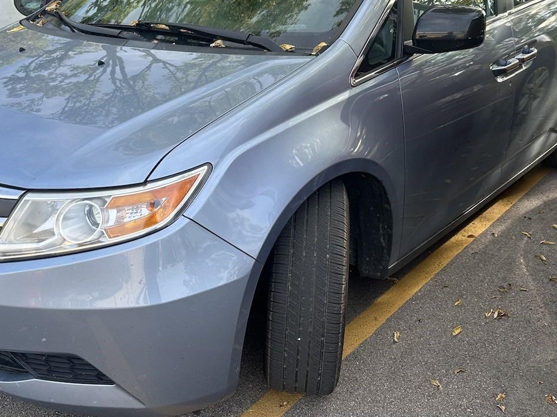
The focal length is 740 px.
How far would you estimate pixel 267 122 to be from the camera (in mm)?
2313

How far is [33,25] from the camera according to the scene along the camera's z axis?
337cm

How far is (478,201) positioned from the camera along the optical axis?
364cm

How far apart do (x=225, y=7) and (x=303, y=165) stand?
39.1 inches

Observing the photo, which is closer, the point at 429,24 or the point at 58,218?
the point at 58,218

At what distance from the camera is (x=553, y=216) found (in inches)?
172

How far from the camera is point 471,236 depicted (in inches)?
162

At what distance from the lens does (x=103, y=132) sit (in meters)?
2.25

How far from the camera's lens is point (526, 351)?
3.09 metres

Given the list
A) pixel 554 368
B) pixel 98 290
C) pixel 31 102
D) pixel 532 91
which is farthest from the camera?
pixel 532 91

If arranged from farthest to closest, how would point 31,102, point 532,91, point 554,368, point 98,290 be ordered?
point 532,91
point 554,368
point 31,102
point 98,290

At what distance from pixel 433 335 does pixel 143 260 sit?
5.23ft

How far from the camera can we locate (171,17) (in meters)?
3.06

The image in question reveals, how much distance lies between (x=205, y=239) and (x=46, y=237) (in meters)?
0.45

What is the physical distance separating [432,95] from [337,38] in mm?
527

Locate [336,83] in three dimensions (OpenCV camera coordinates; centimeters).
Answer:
(20, -44, 258)

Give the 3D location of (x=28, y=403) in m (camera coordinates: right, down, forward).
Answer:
(-0.88, 0.68, 2.62)

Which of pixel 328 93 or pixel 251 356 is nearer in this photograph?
pixel 328 93

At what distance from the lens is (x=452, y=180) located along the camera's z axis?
3.26 meters

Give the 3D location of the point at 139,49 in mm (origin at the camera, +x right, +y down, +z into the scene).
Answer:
(-539, -619, 2842)

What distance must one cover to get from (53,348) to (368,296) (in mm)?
1757

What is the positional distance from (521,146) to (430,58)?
1.18 meters

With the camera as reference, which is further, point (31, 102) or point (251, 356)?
point (251, 356)
